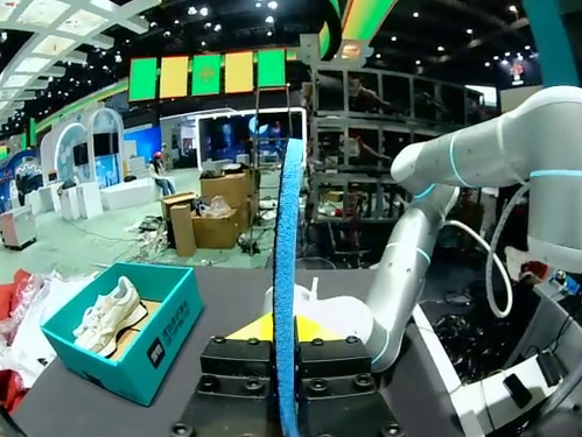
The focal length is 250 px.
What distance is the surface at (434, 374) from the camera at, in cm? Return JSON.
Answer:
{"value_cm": 39.5}
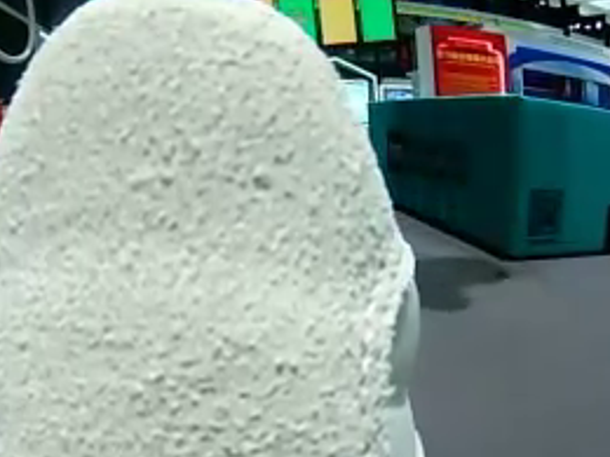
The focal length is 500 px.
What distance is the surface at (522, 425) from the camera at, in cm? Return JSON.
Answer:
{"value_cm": 18.0}
